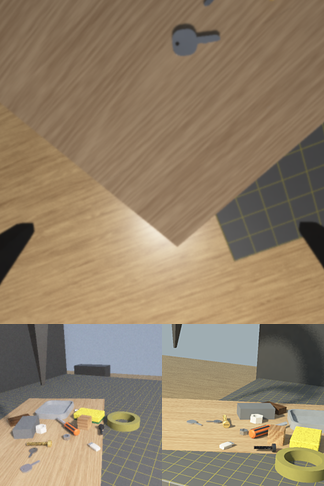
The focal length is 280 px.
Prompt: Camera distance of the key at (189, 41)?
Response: Approx. 27.4 centimetres

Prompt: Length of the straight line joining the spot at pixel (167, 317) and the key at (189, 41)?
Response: Approx. 135.2 centimetres

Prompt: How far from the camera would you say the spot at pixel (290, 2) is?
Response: Approx. 26.5 centimetres

